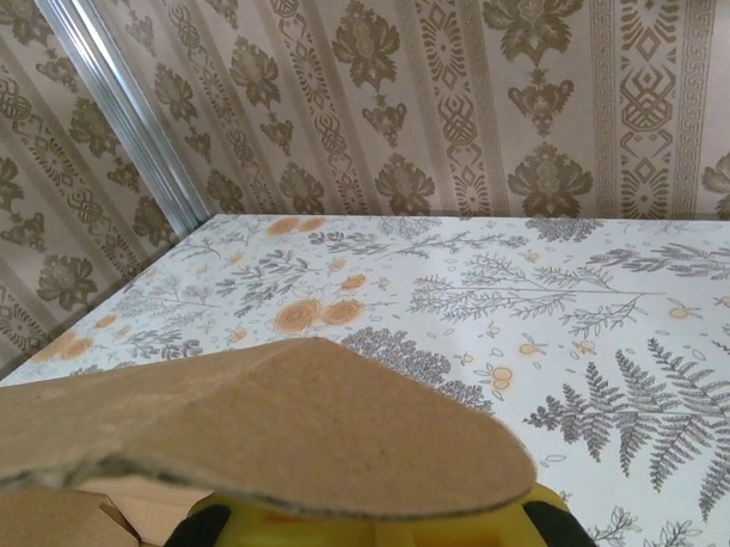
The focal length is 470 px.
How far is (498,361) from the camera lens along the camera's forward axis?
28.4cm

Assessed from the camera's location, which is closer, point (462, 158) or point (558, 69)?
point (558, 69)

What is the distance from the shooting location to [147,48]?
538 millimetres

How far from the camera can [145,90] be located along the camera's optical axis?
0.59 meters

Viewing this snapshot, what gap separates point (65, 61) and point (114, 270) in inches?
10.06

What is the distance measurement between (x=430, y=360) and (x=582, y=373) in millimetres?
90

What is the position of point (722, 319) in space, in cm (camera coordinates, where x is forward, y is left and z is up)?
(25.8, -20.1, -2.6)

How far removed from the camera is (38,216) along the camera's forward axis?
539 millimetres

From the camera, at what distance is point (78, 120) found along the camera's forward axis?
564 millimetres

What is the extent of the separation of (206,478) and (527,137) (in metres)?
0.38

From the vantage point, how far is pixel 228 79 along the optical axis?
1.659 ft

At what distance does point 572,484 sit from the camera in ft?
0.69

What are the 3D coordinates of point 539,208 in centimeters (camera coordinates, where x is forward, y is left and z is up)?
(40.9, -15.4, 5.7)

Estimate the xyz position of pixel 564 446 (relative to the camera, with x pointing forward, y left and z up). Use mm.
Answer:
(227, -98, -85)

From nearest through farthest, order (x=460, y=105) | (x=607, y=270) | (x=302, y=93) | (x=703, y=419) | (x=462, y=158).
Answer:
(x=703, y=419) < (x=607, y=270) < (x=460, y=105) < (x=462, y=158) < (x=302, y=93)

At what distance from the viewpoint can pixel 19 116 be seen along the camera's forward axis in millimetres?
517

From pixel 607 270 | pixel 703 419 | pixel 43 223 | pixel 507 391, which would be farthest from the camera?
pixel 43 223

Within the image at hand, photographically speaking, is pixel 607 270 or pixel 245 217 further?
pixel 245 217

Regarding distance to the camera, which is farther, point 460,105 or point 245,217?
point 245,217

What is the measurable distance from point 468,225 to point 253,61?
27.4 centimetres

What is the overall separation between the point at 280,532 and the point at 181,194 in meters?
0.66

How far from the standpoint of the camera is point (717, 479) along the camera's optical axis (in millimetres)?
195

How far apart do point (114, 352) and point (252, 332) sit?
148mm
